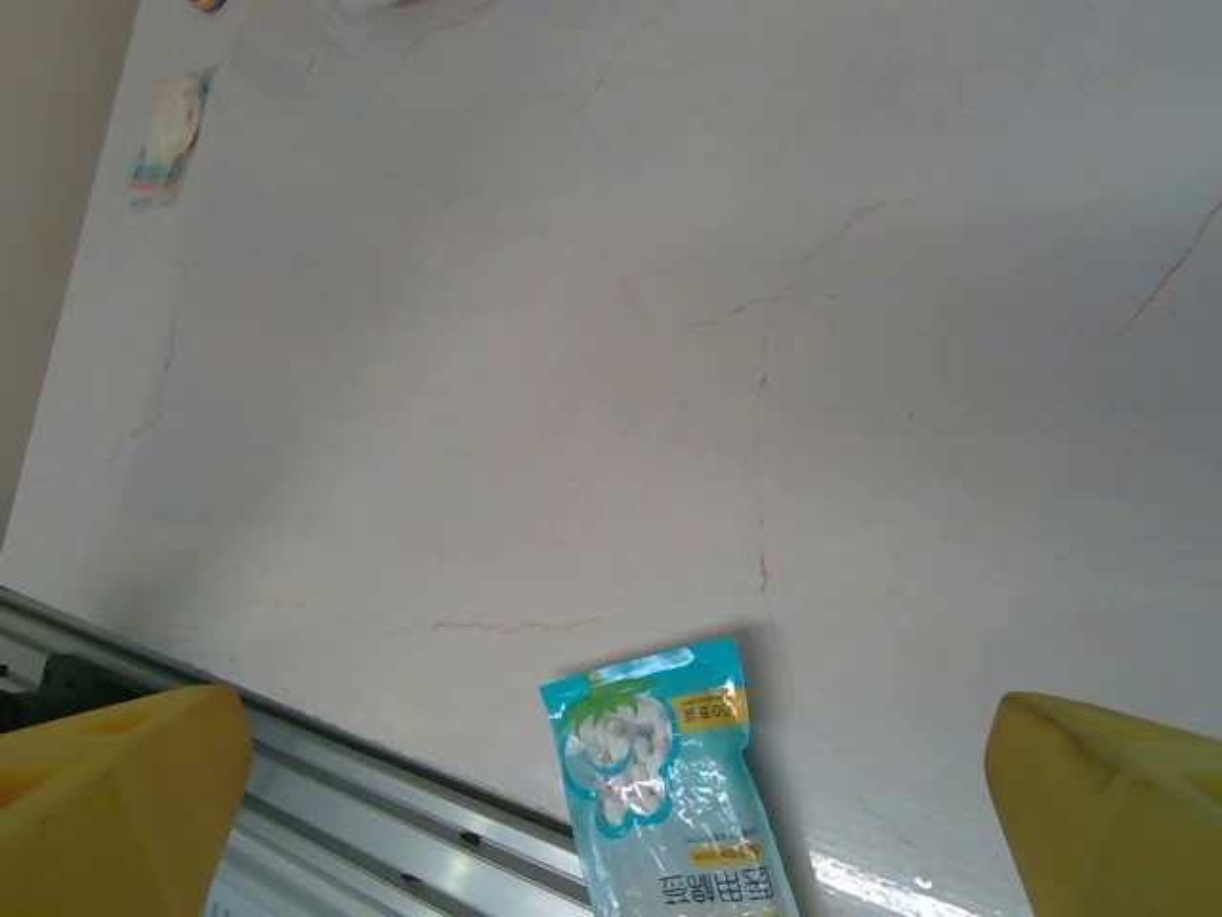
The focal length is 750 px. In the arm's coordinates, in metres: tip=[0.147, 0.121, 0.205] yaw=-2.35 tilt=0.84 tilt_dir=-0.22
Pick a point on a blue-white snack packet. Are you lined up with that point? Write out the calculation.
Blue-white snack packet: pixel (659, 784)
Where the gripper would land if lowered vertically: (898, 662)
Error right in the picture ≈ -0.085 m
Error up in the picture ≈ -0.046 m
Picture right, in the arm's axes = (cos(yaw), sin(yaw)) = (cos(-2.35), sin(-2.35)) = (-0.703, -0.711)
Picture up, in the arm's axes = (-sin(yaw), cos(yaw)) = (0.711, -0.703)
Move = error right · picture right + error up · picture up = -0.085 · (-0.703, -0.711) + (-0.046) · (0.711, -0.703) = (0.027, 0.093) m
Target = tip + move = (0.147, 0.121) + (0.027, 0.093) = (0.174, 0.214) m
Distance to move = √(0.027² + 0.093²) = 0.097 m
Lined up (within 0.02 m)? 0.097 ≥ 0.02, so no
